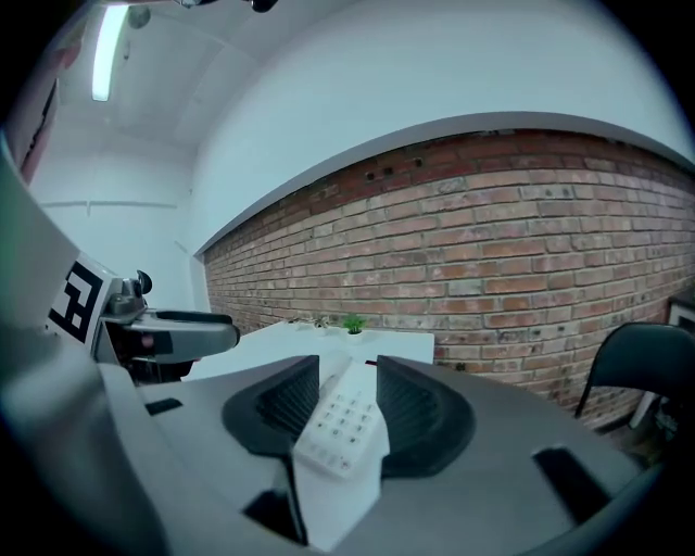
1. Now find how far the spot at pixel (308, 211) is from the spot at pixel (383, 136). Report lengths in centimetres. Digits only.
47.2
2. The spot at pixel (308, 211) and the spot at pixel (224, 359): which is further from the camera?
spot at pixel (308, 211)
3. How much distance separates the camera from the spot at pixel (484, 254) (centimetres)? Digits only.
42.8
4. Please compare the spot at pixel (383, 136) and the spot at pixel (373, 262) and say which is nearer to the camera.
spot at pixel (383, 136)
